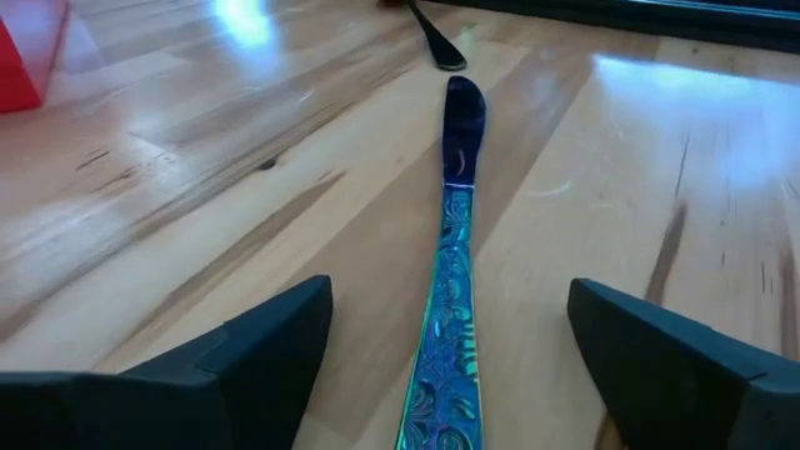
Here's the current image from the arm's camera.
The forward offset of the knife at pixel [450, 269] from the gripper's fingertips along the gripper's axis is 0.7 cm.
